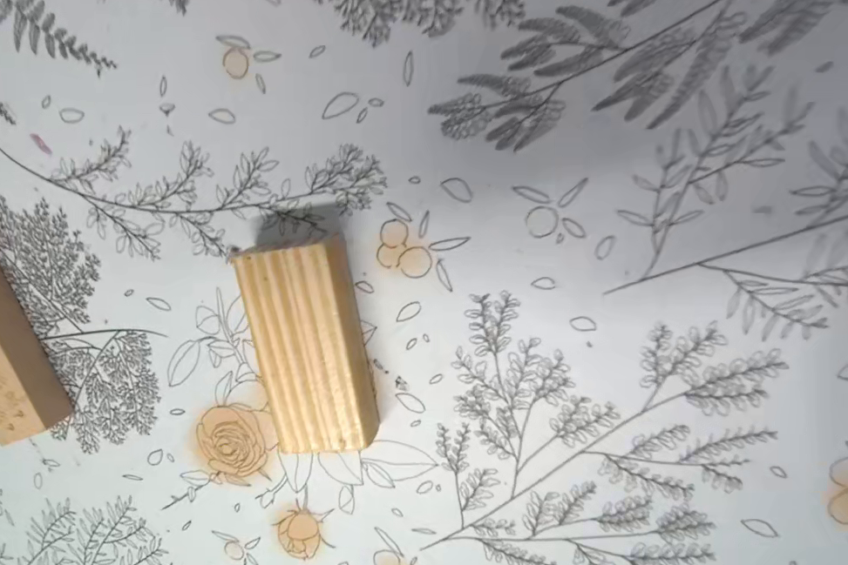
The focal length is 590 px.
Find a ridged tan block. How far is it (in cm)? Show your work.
Location: (308, 346)
Endpoints: (286, 247), (329, 453)
Size in the image = √((329 - 286)² + (453 - 247)²) = 210 px
Actual size ≈ 6.3 cm
Depth = focal length · actual size / size in the image = 590 · 6.3 / 210 = 17.7 cm
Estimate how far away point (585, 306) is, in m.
0.163
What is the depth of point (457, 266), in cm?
16.8
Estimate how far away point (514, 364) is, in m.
0.173
